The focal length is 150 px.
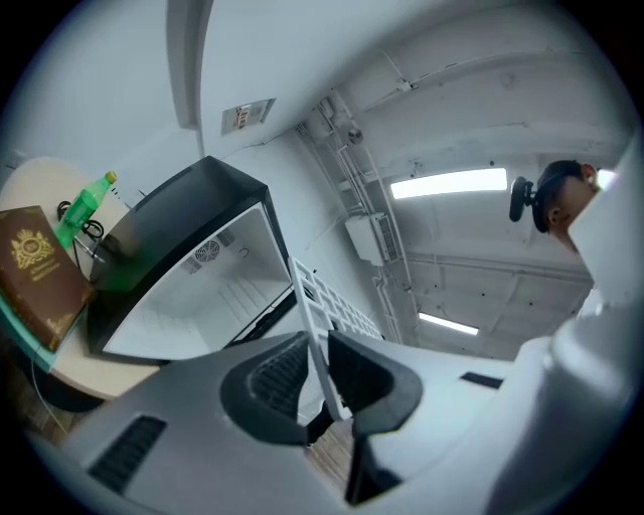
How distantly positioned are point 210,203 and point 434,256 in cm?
298.6

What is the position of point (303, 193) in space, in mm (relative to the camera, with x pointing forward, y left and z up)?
(2297, 290, 1002)

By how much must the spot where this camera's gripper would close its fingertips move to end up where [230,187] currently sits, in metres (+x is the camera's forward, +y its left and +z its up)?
(0.133, 0.176, 0.182)

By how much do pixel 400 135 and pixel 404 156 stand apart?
0.262 metres

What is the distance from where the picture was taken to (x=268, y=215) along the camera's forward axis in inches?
11.39

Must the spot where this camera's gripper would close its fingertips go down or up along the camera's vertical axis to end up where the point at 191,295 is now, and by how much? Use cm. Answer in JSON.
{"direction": "down", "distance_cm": 8.8}

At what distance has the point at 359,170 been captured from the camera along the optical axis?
2060mm

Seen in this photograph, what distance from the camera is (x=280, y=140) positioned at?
6.416 feet

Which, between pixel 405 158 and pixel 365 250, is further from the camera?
pixel 365 250

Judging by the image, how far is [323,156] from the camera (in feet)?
7.347

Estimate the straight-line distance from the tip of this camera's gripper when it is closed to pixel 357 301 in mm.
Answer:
3344

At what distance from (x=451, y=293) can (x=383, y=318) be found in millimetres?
1912

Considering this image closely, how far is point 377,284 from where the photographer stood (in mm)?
3079

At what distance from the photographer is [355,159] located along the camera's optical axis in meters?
1.977

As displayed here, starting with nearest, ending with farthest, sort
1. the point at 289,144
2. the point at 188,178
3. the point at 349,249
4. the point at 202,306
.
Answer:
the point at 188,178
the point at 202,306
the point at 289,144
the point at 349,249

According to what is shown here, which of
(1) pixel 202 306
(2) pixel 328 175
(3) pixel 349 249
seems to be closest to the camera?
(1) pixel 202 306

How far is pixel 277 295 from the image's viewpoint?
0.539m

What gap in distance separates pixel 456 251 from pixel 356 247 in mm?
1733

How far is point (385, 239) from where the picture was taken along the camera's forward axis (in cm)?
233.7

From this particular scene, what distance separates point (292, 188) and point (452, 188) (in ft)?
6.716

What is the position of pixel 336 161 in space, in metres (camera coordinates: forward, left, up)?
(2.190, -0.238, 1.524)

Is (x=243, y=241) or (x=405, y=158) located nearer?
(x=243, y=241)

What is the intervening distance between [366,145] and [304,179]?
1.078 metres

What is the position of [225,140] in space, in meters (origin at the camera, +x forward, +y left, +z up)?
(1.278, 1.065, 1.298)

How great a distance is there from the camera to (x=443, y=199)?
1668 millimetres

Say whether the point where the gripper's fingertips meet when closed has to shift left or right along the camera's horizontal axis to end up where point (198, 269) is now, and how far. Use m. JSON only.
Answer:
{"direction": "left", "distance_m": 0.421}

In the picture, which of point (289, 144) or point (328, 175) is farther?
point (328, 175)
